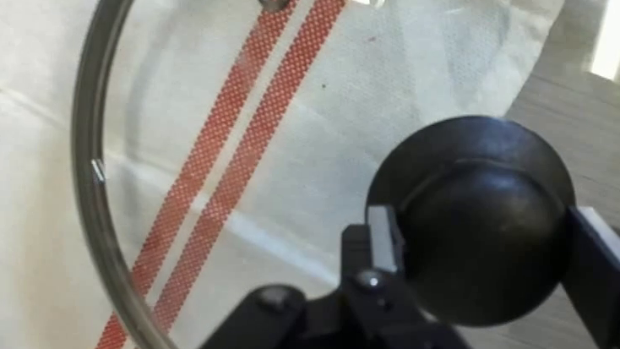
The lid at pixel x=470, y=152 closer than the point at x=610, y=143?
yes
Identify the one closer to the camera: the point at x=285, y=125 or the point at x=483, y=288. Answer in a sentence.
Between the point at x=285, y=125 and the point at x=483, y=288, the one that comes first in depth is the point at x=483, y=288.
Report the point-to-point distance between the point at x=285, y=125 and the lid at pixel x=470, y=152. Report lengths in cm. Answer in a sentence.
The Euclidean distance from the point at x=285, y=125 to the lid at pixel x=470, y=152 measures 8.8 cm.
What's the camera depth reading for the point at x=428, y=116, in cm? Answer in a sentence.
The point at x=428, y=116 lies at roughly 22.6 cm from the camera.
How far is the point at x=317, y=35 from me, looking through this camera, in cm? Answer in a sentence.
The camera sees the point at x=317, y=35 at a depth of 22.3 cm.
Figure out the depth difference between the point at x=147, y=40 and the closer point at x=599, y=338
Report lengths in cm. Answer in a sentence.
Along the optical axis, the point at x=147, y=40 is offset behind the point at x=599, y=338 by 9.1 cm.
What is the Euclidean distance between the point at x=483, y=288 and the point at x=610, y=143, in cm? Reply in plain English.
Straight-line distance, the point at x=483, y=288 to the point at x=610, y=143: 10.3 cm.
